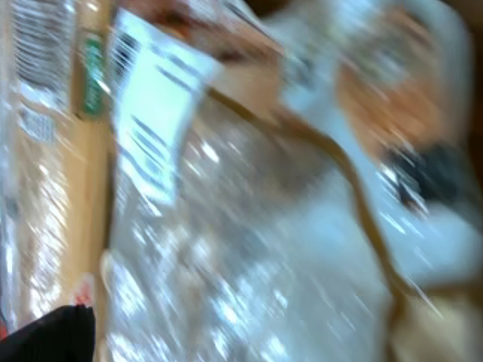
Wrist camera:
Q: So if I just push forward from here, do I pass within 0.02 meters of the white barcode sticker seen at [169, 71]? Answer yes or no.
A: no
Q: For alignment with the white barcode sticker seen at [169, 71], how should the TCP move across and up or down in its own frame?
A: 3.4 centimeters to the left and 4.0 centimeters up
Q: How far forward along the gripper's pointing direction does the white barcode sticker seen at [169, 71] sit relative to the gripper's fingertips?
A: 4.7 centimeters
